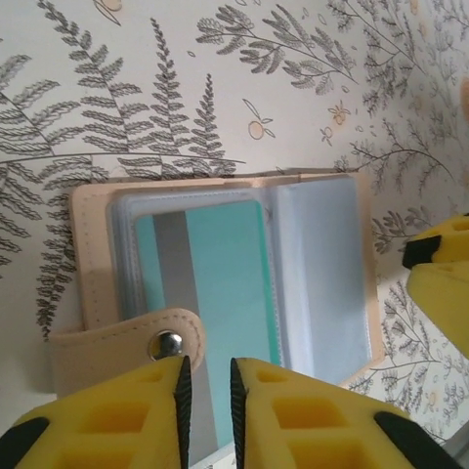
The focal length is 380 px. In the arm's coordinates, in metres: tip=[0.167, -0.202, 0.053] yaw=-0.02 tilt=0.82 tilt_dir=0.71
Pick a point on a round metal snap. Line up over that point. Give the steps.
Round metal snap: pixel (165, 344)
Spot straight below the gripper: (157, 354)
Gap right in the picture ~ 0.003 m
Gap up in the picture ~ 0.002 m
Picture right, in the arm's axes = (cos(yaw), sin(yaw)) = (cos(-0.02), sin(-0.02)) = (1.000, -0.020)
Picture up, in the arm's axes = (-sin(yaw), cos(yaw)) = (0.020, 1.000)
Move = gap right * picture right + gap up * picture up = 0.003 * (1.000, -0.020) + 0.002 * (0.020, 1.000) = (0.003, 0.002) m
Target = tip + move = (0.167, -0.202) + (0.003, 0.002) = (0.170, -0.200) m
Length of the move = sqrt(0.003**2 + 0.002**2) = 0.004 m
Lined up before the move (within 0.02 m)? 0.004 < 0.02, so yes
